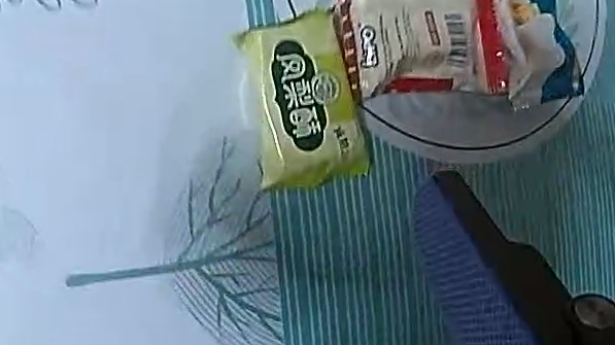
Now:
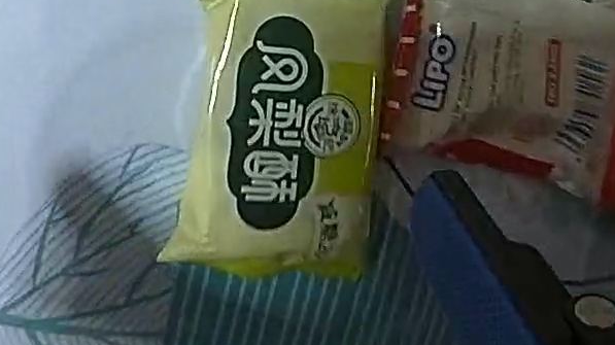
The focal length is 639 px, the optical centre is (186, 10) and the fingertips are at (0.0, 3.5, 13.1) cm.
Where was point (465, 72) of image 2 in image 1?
[383, 42]
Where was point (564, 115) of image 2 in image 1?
[446, 48]
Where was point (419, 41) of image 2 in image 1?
[354, 33]
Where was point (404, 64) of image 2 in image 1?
[350, 47]
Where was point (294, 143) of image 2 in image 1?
[310, 102]
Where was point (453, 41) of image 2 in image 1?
[372, 28]
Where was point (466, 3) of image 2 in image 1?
[372, 7]
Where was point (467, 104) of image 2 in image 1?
[390, 58]
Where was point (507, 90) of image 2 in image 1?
[409, 44]
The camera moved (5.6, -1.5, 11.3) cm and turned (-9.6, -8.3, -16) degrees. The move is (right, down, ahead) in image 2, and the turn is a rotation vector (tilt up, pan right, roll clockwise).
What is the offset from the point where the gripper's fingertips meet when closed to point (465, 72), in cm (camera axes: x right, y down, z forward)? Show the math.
Match in image 1: (383, 42)
Lens distortion: noticeable, but triangulation still works here
Without the rotation = (383, 42) rotated by (9.6, 8.3, 16) degrees = (486, 4)
Shift in y = 4 - 72 = -68 px
Pixels from centre = 4 - 10 = -6 px
Depth = (focal length × move down - pixels from centre × move ahead) / shift = (639 × (-1.5) - (-6) × 11.3) / (-68) = (-958.5 - (-67.8)) / (-68) = -890.7 / (-68) = 13.1 cm
Right of the camera ≈ 6.2 cm
Down from the camera ≈ 1.4 cm
From the fingertips = (right, down, depth) - fingertips = (6.2, 1.4, 13.1) - (0.0, 3.5, 13.1) = (6.2, -2.1, 0.0) cm
Between the fingers? no
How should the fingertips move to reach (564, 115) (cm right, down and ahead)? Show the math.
Match in image 1: (446, 48)
Lens distortion: noticeable, but triangulation still works here
Without the rotation = (446, 48) rotated by (9.6, 8.3, 16) degrees = (551, 29)
Shift in y = 29 - 115 = -86 px
Pixels from centre = 29 - 10 = 19 px
Depth = (focal length × move down - pixels from centre × move ahead) / shift = (639 × (-1.5) - 19 × 11.3) / (-86) = (-958.5 - 214.7) / (-86) = -1173.2 / (-86) = 13.6 cm
Right of the camera ≈ 9.3 cm
Down from the camera ≈ 2.6 cm
From the fingertips = (right, down, depth) - fingertips = (9.3, 2.6, 13.6) - (0.0, 3.5, 13.1) = (9.3, -0.9, 0.5) cm
Between the fingers? no
